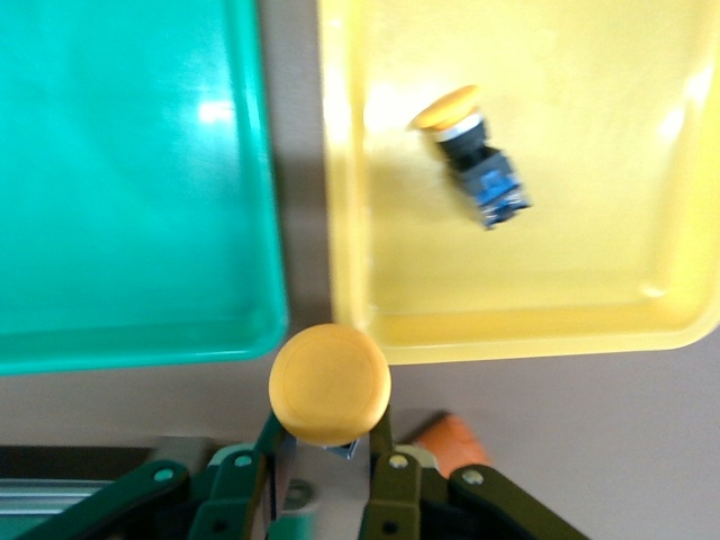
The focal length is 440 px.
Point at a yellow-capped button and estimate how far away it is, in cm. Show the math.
Pixel: (331, 374)
Edges: (330, 324), (330, 446)
Size in pixels = 446 - 324 = 122 px
Real size ≈ 3.3 cm
Distance = focal length * real size / size in pixels = 440 * 3.3 / 122 = 11.9 cm
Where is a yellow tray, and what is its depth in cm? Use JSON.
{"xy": [601, 104], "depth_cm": 27.1}
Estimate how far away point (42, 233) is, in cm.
27.8
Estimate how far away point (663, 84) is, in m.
0.270
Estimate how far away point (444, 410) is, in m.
0.330
